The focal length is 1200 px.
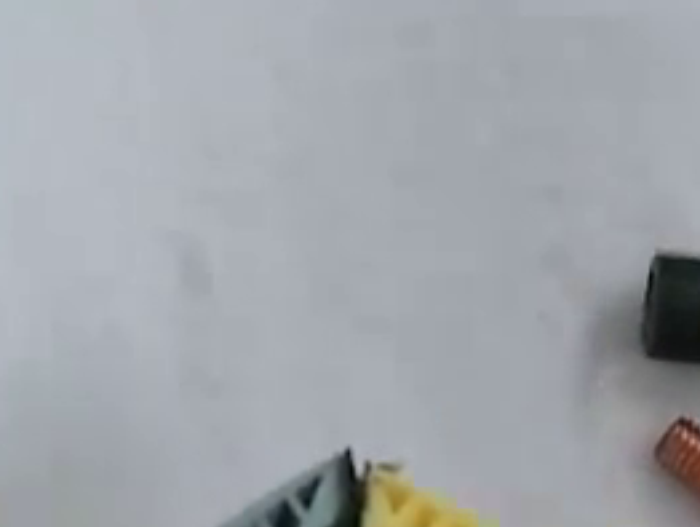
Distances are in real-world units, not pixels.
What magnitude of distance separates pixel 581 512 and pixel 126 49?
123 mm

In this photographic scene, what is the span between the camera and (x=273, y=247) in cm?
21.8

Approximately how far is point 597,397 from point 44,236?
10.3 centimetres

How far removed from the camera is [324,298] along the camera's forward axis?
213 millimetres

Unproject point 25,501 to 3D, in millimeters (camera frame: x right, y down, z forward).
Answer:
(-53, 39, 202)

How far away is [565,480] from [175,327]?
7.2 centimetres

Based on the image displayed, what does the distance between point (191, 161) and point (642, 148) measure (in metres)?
0.08

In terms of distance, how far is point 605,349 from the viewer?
20.5 cm

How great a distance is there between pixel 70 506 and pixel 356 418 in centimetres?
4.9

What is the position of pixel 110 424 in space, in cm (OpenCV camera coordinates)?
(-4.0, 2.7, 20.7)

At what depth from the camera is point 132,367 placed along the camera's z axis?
21.1cm

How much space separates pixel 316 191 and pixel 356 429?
46 millimetres

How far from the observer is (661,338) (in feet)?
0.64

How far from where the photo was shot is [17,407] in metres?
0.21

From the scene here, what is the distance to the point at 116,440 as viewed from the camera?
205 millimetres

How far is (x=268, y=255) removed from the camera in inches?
8.56

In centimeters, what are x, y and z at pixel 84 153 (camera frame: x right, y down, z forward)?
(-4.9, -2.0, 22.9)

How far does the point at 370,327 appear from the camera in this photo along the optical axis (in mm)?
210
